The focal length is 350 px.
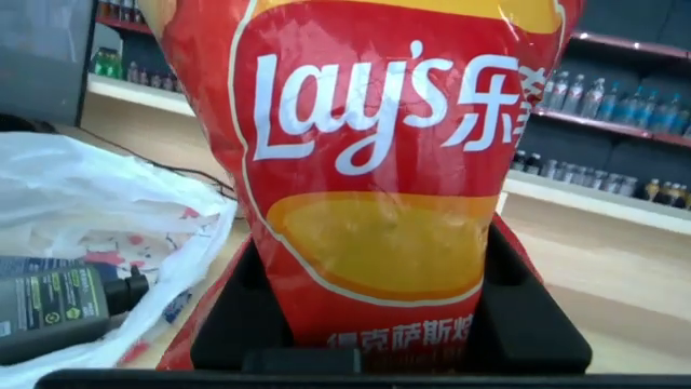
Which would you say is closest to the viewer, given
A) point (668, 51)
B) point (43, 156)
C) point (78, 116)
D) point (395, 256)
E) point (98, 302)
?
point (395, 256)

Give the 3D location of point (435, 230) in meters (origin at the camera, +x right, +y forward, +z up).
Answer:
(0.018, 0.067, -0.007)

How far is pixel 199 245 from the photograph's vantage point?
37.7cm

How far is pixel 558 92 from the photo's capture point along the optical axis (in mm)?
1680

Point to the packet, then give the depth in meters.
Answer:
[371, 205], 0.065 meters

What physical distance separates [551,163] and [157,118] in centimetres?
186.3

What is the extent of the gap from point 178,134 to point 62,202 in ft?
0.977

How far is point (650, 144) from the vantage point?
67.91 inches

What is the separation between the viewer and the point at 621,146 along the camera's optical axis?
69.70 inches

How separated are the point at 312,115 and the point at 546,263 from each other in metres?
0.672

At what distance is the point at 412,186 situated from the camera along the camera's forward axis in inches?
2.54

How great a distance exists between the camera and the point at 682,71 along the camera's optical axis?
1524mm

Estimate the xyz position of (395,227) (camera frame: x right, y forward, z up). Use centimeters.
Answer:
(1.0, 6.6, -0.6)

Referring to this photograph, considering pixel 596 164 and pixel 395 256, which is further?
pixel 596 164

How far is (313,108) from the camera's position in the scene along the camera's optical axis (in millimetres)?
61

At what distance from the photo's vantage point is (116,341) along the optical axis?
251 mm

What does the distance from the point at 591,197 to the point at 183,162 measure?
72.6 centimetres

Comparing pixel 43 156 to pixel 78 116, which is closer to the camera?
pixel 43 156
